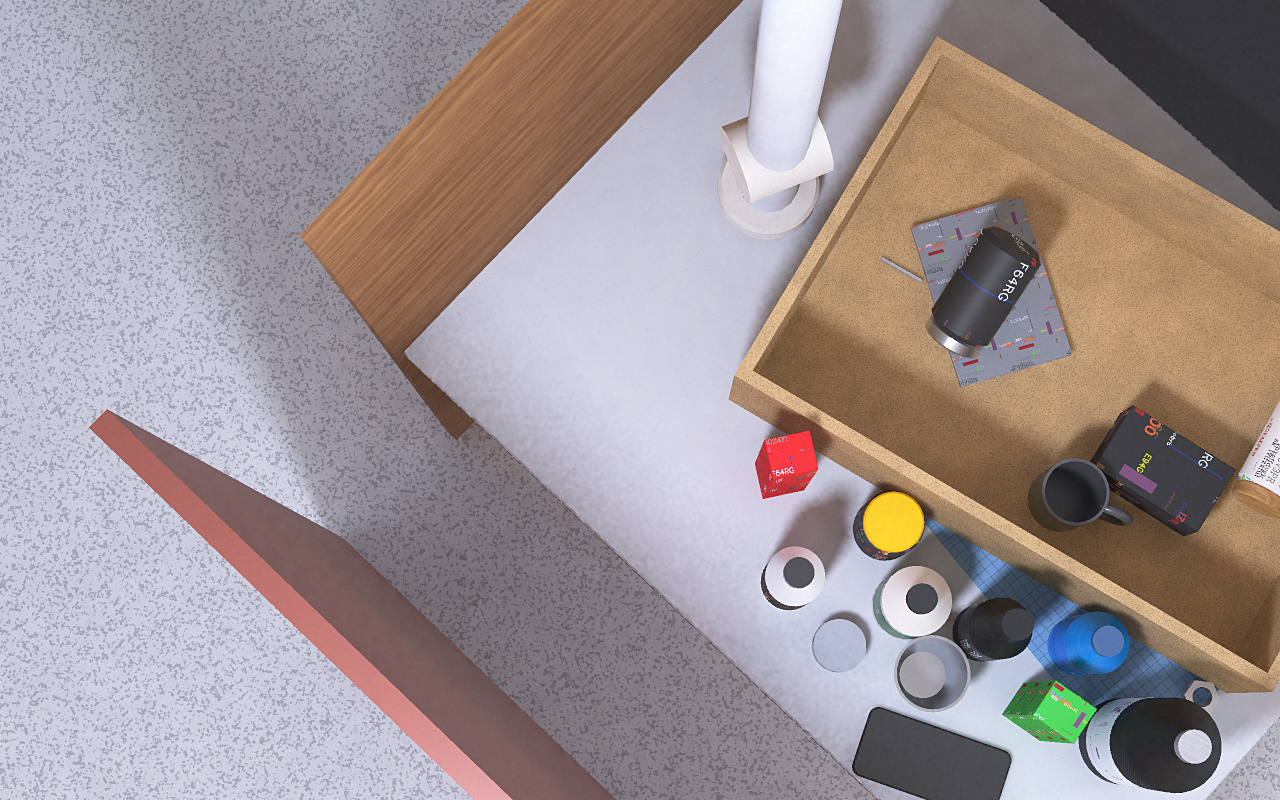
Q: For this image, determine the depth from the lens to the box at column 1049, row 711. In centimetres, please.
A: It's about 207 centimetres away.
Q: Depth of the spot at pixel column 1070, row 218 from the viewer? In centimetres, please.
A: 233 centimetres or so.
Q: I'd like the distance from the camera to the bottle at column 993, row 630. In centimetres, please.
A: I'd estimate 209 centimetres.
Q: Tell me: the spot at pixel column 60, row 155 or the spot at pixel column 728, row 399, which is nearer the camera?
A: It looks like the spot at pixel column 728, row 399 is nearer.
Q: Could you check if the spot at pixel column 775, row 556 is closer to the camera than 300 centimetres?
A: yes
